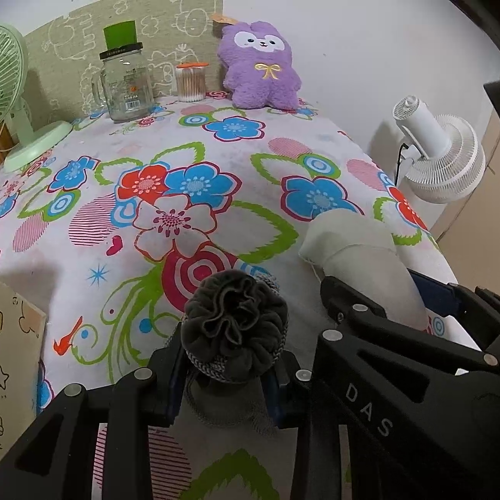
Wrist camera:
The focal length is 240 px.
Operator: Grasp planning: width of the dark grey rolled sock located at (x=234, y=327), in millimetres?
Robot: Approximately 38mm
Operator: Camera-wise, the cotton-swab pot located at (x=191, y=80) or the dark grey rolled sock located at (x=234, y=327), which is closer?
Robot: The dark grey rolled sock
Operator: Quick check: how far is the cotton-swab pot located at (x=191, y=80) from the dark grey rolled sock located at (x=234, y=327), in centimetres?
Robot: Approximately 43.7cm
